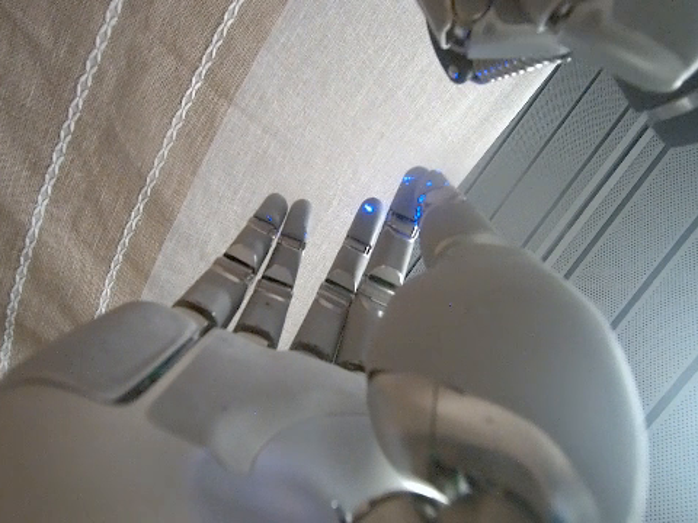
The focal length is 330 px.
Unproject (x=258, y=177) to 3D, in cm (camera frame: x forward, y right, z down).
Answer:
(54.0, -15.3, -12.8)

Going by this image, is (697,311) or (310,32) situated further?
(697,311)

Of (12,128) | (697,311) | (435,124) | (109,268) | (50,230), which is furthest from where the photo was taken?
(697,311)

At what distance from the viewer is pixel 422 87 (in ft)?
2.02

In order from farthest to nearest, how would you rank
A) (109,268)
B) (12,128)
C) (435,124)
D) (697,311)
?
(697,311) → (435,124) → (109,268) → (12,128)

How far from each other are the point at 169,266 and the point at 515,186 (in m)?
1.43

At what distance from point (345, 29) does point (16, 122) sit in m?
0.45

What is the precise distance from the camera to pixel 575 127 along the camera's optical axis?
1389 mm

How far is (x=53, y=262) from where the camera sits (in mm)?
444

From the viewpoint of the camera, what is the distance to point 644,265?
1.31 metres

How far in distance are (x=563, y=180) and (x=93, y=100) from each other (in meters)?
1.57

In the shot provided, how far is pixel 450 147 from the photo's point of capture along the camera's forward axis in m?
0.71

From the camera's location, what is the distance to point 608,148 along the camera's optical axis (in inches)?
52.70

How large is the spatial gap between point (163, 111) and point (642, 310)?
169.7 cm

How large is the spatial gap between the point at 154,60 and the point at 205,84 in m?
0.06

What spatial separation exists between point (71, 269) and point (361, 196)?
19.44 inches

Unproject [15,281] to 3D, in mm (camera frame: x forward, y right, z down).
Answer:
(430, -466, 26)

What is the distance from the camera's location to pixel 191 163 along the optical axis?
18.89 inches

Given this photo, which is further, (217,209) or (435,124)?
(435,124)

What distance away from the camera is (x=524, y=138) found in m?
1.46

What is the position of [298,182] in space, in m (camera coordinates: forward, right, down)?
(0.579, -0.091, -0.129)

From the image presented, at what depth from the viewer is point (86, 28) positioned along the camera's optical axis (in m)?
0.37
